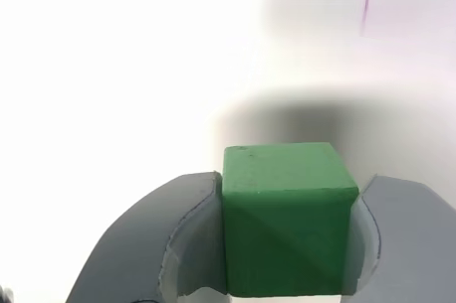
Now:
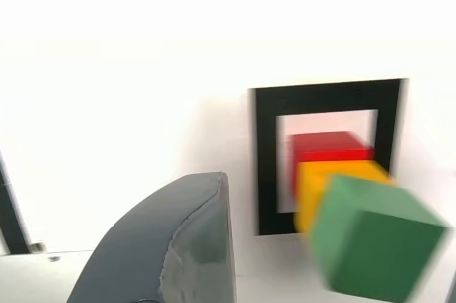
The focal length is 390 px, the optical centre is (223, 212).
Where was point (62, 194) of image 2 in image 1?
out of view
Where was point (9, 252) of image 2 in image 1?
out of view
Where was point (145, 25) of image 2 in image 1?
hidden
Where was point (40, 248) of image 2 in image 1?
out of view
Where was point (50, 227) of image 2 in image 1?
out of view
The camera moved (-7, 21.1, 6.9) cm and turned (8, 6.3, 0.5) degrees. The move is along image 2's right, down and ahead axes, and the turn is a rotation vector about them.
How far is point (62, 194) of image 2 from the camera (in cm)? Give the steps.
Same point in image 1: out of view, so can't triangulate
Estimated depth ≈ 27.1 cm
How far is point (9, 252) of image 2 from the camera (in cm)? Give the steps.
Same point in image 1: out of view, so can't triangulate
Estimated depth ≈ 29.1 cm
